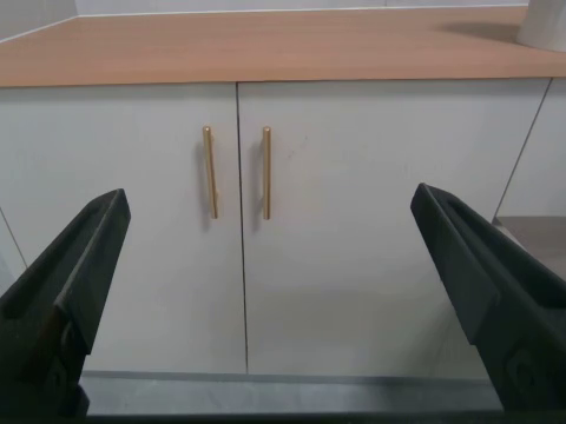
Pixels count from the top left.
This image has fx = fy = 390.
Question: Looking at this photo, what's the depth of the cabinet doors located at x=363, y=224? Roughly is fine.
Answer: 64 centimeters

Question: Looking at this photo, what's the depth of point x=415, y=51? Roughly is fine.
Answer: 57 centimeters

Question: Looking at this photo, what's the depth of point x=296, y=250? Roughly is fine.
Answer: 66 centimeters

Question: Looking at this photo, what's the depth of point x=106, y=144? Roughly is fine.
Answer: 53 centimeters

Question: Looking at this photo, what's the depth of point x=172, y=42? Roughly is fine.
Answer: 63 centimeters

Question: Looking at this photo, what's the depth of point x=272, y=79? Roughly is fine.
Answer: 49 centimeters

